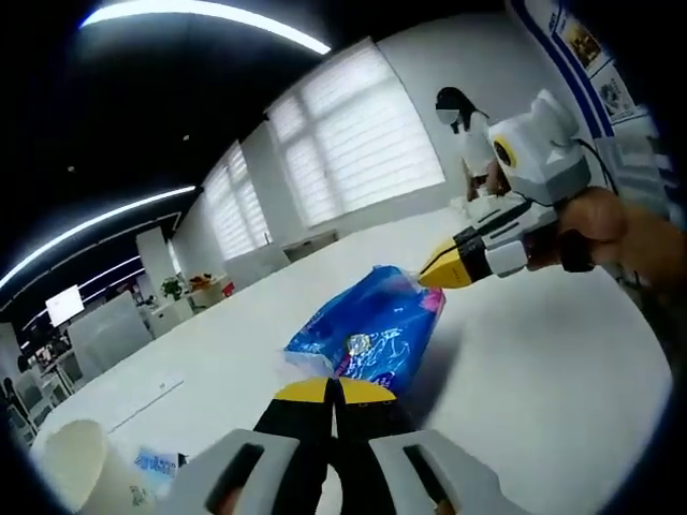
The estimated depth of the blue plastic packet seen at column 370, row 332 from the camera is 0.149 m.
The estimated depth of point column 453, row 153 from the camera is 1.609 m.
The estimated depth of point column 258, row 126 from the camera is 2.482 m.
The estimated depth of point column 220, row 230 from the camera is 3.759 m.
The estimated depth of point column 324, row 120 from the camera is 2.063 m.
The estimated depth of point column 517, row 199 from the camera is 0.148 m.
